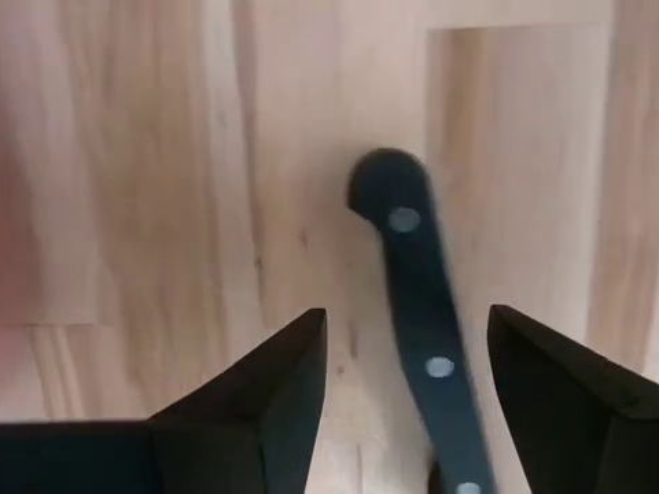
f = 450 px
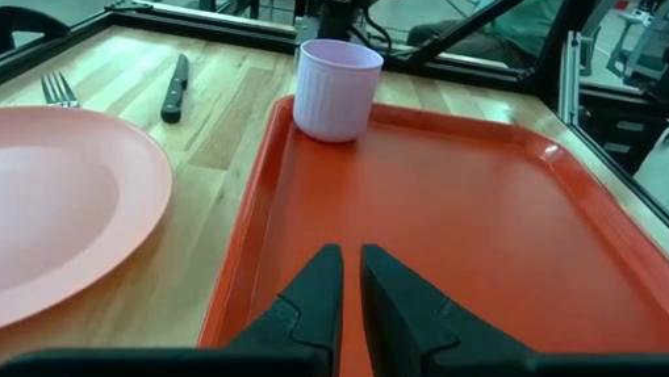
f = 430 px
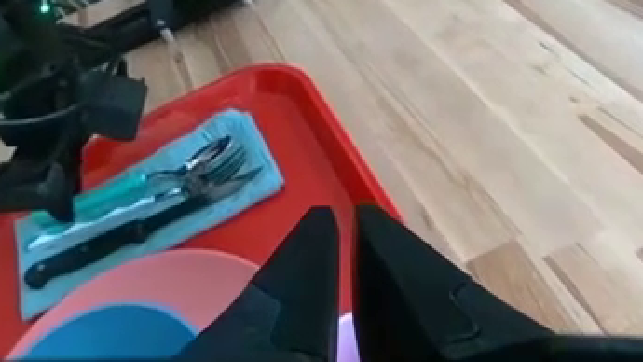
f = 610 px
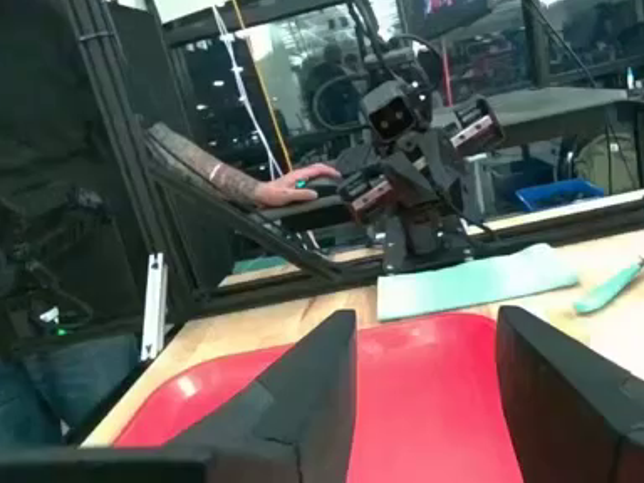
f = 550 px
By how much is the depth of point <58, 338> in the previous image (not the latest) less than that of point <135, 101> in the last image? 16 in.
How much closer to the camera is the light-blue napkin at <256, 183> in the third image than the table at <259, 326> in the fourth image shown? 9 in.
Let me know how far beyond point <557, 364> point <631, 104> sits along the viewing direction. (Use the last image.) 84 in.
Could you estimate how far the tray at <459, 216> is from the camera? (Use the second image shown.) 16 in.
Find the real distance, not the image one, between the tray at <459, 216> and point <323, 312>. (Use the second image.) 14 in.
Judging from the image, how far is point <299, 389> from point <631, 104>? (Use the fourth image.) 102 in.
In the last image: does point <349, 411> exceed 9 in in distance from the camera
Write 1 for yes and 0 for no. 0
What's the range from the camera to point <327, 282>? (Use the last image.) 30 in.
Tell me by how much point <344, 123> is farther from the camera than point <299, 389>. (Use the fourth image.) 134 in.
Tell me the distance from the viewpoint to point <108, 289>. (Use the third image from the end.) 10 in.
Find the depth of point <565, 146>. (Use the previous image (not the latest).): 18 in.
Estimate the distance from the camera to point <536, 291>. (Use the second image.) 13 in.
